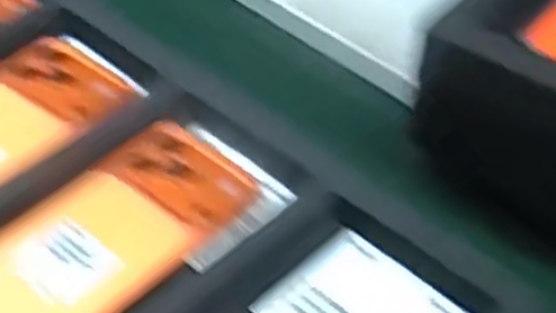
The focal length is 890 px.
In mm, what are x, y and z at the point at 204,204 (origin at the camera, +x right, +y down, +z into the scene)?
(-39, 25, 466)

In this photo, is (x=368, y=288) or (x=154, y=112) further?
(x=154, y=112)

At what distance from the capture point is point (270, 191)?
473 millimetres

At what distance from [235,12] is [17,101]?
0.581 feet

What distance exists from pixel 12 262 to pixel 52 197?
46mm

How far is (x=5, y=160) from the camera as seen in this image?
0.485 meters

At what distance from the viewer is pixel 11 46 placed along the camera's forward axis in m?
0.550

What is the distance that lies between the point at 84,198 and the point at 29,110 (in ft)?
0.264

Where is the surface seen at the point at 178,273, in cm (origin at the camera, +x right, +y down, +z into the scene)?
(-4.9, 5.7, 43.0)

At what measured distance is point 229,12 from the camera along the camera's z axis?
0.626 m

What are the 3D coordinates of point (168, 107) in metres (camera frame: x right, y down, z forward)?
(-0.063, -0.028, 0.507)

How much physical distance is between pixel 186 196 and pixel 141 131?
0.174 ft

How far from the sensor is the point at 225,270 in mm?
423

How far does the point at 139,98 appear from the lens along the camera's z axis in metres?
0.508

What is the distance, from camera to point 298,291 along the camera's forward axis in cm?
43.1

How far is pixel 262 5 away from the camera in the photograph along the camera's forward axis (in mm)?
619

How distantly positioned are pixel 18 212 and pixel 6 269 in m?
0.039

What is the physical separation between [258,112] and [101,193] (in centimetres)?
12.9

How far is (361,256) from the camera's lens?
449 millimetres
